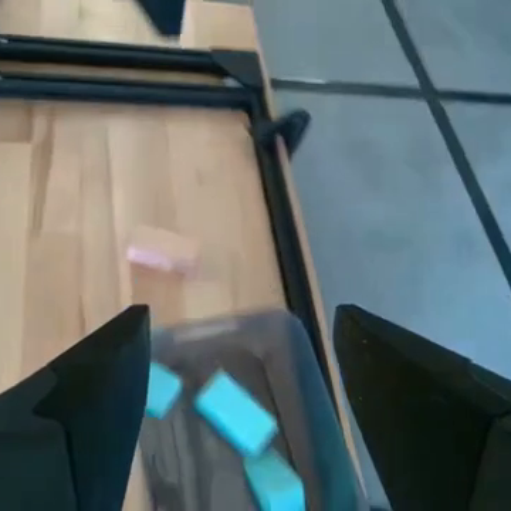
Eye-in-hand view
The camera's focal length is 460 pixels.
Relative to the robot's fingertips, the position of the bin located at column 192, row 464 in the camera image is lower.
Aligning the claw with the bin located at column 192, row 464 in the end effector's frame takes 18 millimetres to the left and 233 millimetres down.
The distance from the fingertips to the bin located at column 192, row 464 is 302 millimetres.
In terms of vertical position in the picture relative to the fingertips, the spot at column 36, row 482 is further down.
